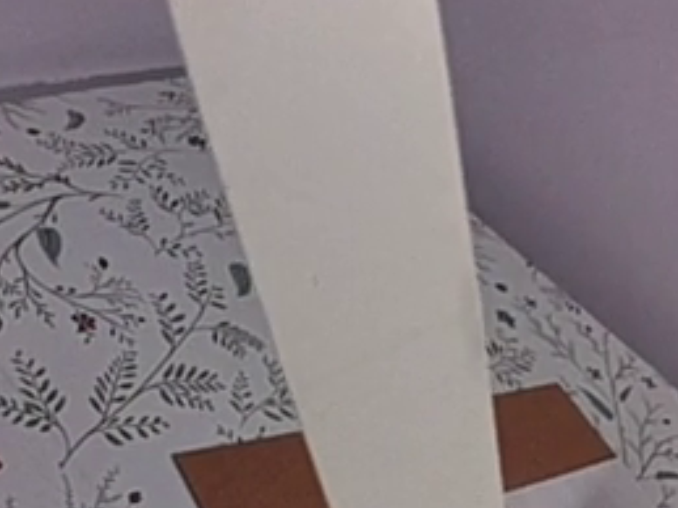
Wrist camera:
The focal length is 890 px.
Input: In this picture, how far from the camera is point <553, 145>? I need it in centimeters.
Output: 74.6 centimeters
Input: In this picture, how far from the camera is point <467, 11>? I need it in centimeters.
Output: 76.9 centimeters
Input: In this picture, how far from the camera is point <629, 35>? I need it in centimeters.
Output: 69.2 centimeters
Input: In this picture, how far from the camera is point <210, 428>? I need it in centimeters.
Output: 42.6 centimeters
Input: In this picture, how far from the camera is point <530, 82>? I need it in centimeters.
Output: 74.9 centimeters
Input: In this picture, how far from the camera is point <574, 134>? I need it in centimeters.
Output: 73.5 centimeters
